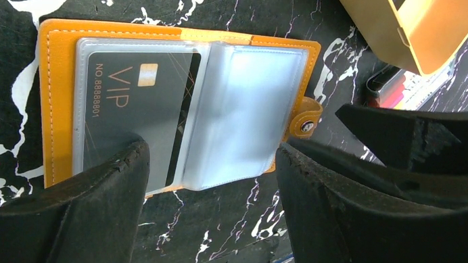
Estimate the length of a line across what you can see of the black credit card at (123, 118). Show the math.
Real span ≈ 5.1 cm
Endpoints: (84, 116), (184, 122)
Apparent span = √((184 − 84)² + (122 − 116)²) = 100 px
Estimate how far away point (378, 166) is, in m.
0.15
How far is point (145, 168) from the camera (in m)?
0.14
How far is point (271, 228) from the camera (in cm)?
30.7
